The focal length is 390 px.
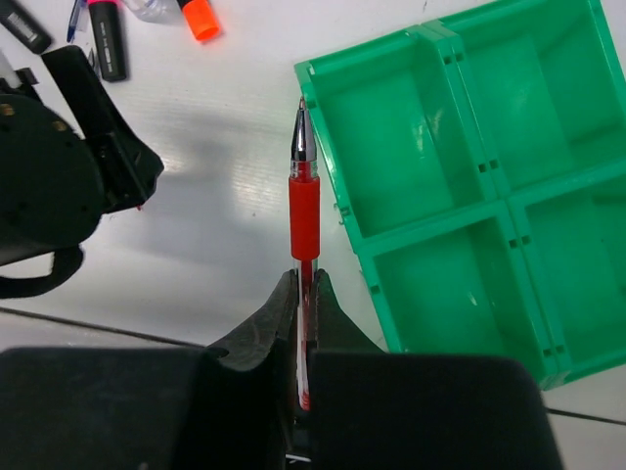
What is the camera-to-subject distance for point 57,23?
0.39 metres

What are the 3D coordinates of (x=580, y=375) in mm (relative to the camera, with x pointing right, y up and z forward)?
(227, -126, 333)

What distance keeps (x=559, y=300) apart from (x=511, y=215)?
0.463 ft

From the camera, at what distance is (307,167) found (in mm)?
124

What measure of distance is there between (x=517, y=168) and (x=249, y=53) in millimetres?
288

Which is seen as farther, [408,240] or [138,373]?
[408,240]

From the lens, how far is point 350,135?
377mm

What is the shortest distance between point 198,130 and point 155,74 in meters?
0.07

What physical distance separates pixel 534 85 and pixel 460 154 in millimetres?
131

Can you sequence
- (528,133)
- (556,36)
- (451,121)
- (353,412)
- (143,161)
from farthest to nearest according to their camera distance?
(528,133), (556,36), (451,121), (143,161), (353,412)

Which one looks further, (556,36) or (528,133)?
(528,133)

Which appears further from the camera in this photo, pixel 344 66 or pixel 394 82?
pixel 394 82

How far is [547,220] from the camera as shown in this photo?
371mm

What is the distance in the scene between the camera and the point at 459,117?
0.30 metres

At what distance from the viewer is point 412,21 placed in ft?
1.24

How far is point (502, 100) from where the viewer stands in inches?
14.69

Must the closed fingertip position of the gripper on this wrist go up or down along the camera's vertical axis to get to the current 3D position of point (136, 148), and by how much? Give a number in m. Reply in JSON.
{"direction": "up", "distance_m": 0.081}

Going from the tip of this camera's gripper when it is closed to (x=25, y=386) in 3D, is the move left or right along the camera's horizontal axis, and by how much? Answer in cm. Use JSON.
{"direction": "left", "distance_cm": 1.9}

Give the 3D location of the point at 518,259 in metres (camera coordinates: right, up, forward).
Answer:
(0.152, -0.021, 0.294)

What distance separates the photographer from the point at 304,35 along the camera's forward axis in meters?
0.38

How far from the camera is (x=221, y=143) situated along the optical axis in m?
0.38

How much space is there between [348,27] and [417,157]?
145mm

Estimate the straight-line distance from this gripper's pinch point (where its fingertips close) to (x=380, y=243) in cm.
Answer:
15.3

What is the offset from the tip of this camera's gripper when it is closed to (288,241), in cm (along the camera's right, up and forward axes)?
(-2.7, 1.0, 23.1)

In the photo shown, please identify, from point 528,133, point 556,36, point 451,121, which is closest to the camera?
point 451,121

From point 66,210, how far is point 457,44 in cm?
29.2

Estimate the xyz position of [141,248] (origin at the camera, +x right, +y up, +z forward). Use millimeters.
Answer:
(-182, -16, 385)
